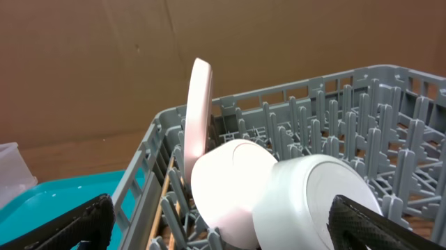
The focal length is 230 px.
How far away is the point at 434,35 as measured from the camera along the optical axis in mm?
503

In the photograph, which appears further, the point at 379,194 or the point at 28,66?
the point at 28,66

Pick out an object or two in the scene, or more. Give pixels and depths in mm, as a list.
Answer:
- bowls (278, 193): 183 mm

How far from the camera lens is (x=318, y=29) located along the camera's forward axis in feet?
1.692

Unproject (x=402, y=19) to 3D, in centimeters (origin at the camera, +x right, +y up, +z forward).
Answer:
(39.9, 23.2, 49.4)

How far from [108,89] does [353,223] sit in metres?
0.662

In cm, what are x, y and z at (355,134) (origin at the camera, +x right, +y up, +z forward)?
(20.0, -1.6, 33.6)

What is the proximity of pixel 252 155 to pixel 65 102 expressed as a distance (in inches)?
25.32

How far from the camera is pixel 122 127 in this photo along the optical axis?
0.672 meters

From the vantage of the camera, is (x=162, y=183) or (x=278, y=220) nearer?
(x=278, y=220)

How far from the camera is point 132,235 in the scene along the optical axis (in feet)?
0.840

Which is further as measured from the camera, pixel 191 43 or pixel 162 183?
pixel 191 43

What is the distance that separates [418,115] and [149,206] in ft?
1.476

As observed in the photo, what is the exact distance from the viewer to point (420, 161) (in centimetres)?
31.4

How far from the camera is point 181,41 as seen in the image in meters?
0.550

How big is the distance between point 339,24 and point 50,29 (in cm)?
69.7

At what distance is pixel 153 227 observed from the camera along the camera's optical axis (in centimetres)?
30.7

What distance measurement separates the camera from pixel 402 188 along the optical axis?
9.84 inches
